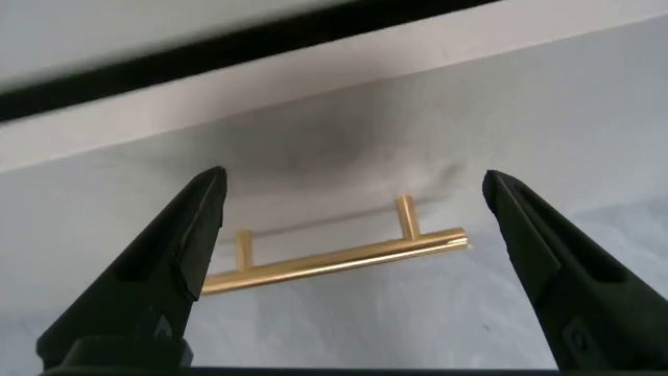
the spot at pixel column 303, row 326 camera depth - 25 in
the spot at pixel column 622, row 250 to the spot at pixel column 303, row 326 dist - 23 in
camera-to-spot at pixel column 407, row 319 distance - 24 in
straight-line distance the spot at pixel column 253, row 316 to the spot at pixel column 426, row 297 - 13 in
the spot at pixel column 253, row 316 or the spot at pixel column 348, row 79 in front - The spot at pixel column 348, row 79
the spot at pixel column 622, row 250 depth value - 23 in
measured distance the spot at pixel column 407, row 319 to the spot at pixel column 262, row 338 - 11 in
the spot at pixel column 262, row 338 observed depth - 25 in
